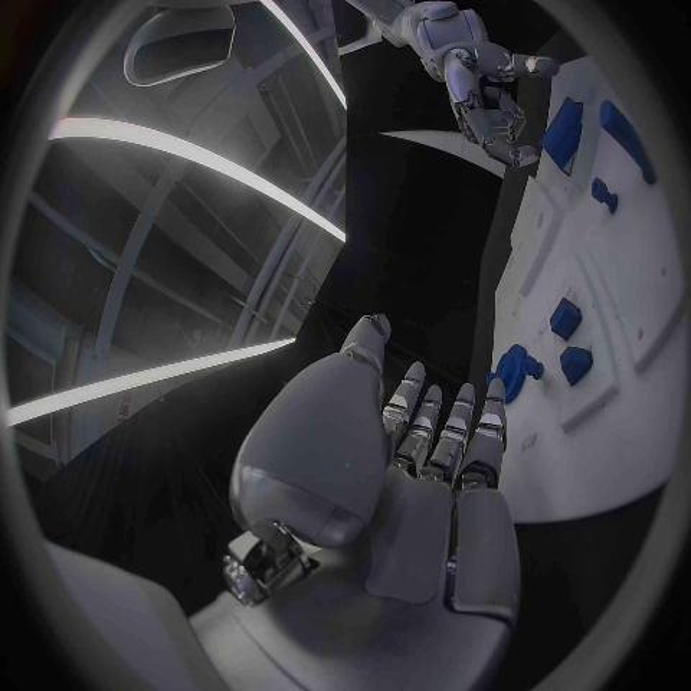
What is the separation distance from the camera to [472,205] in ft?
2.86

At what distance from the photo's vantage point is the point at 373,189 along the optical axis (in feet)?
4.10

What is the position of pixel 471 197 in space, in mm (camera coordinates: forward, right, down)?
(851, 712, -683)

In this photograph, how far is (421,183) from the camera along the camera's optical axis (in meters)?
1.00

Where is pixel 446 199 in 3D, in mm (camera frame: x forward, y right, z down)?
(954, 604, -715)

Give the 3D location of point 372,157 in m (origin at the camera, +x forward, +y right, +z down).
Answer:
(1.095, 0.173, -1.047)

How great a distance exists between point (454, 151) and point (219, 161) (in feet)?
5.03

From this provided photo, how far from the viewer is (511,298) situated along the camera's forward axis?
0.684 ft

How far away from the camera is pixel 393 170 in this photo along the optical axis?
1.06 meters

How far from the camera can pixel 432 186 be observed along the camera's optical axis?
963mm

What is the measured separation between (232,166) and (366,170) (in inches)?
39.82

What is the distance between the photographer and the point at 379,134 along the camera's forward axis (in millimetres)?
957

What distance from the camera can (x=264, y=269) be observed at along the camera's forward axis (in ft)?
9.39

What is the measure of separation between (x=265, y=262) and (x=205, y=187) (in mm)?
1342

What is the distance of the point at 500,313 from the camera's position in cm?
24.2
